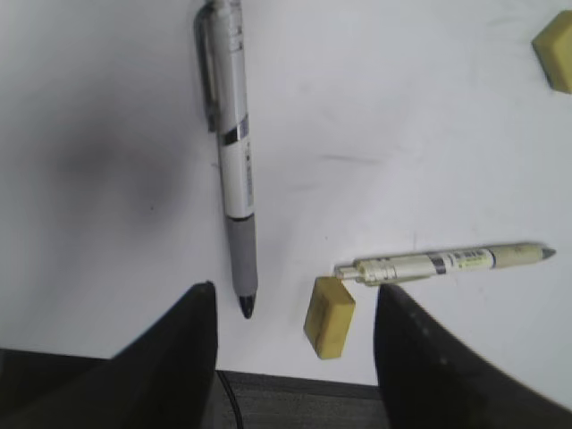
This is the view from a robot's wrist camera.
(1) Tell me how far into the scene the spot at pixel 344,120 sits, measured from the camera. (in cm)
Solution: 18.5 cm.
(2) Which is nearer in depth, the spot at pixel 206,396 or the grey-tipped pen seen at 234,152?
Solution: The spot at pixel 206,396.
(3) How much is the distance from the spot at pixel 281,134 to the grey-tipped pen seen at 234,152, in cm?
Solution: 2.3 cm.
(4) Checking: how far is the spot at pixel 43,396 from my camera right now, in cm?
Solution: 18.9 cm.
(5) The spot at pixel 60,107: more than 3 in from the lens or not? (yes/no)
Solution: Yes.
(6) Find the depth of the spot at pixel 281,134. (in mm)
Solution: 178 mm.
